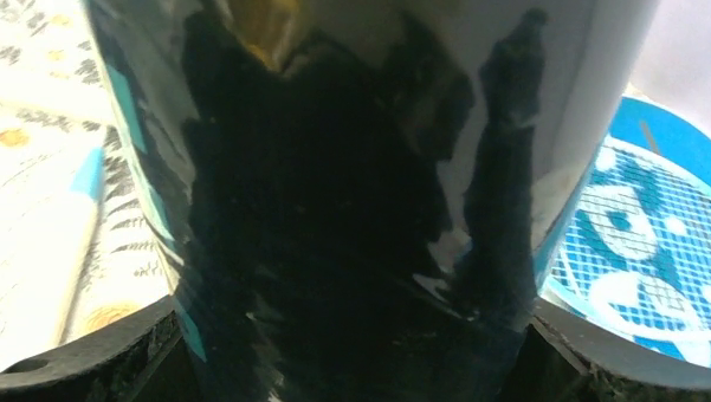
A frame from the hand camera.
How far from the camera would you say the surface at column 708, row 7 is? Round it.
I'd say 52 centimeters.
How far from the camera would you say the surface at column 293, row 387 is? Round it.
I'd say 8 centimeters.
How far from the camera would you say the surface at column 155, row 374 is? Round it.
I'd say 9 centimeters.
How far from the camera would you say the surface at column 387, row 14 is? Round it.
I'd say 4 centimeters.
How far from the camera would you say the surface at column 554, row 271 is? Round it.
I'd say 39 centimeters.
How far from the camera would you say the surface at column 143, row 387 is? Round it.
I'd say 9 centimeters.
